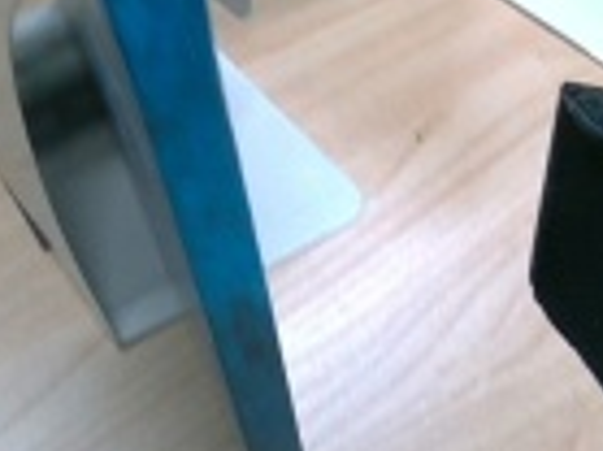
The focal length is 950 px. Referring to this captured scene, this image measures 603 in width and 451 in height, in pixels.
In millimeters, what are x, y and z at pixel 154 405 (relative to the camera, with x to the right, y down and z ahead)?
(-36, 44, 230)

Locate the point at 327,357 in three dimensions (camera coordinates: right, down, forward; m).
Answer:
(0.006, 0.033, 0.241)

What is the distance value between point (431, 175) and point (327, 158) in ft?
0.100

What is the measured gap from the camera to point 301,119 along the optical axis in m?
0.294

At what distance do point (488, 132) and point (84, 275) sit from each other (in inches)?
5.08

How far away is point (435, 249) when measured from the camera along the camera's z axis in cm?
26.4

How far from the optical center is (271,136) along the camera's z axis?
0.288 m

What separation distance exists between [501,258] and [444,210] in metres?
0.021

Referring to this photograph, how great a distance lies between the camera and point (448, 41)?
32.0 centimetres

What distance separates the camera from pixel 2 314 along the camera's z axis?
0.244 m

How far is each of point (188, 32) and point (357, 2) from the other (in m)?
0.263

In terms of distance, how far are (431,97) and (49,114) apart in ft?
0.393

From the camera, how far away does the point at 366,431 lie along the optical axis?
0.229m

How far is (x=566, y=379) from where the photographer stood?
0.241 metres

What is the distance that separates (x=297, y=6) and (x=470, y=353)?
5.68 inches

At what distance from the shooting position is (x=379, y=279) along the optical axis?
257 mm

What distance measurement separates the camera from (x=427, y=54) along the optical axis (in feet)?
1.036

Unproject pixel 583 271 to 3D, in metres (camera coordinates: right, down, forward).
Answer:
(0.029, 0.005, 0.104)
